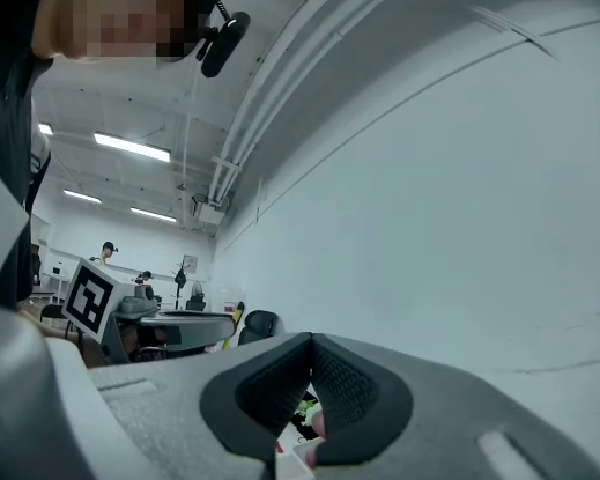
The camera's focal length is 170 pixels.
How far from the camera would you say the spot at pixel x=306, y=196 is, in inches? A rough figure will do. ~47 in
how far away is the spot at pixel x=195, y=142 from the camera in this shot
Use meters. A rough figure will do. ~2.53 m
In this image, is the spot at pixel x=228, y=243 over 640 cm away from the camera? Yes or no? No
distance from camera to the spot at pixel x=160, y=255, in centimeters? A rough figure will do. ~453 cm
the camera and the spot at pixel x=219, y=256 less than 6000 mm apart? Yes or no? Yes
